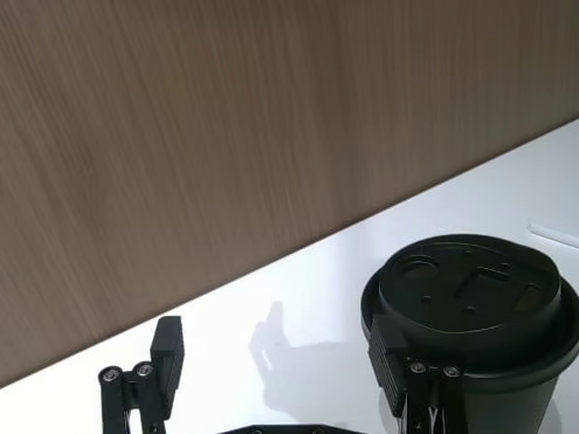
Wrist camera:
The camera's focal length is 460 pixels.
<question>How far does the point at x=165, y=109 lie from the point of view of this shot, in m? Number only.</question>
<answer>0.321</answer>
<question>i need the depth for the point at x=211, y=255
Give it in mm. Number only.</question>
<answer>388</answer>
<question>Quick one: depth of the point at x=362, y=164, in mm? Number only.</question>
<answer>425</answer>
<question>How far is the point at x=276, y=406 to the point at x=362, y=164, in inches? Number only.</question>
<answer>9.0</answer>
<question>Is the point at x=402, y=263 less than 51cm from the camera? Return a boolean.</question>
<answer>True</answer>
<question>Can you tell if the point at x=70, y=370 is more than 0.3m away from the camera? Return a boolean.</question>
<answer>True</answer>
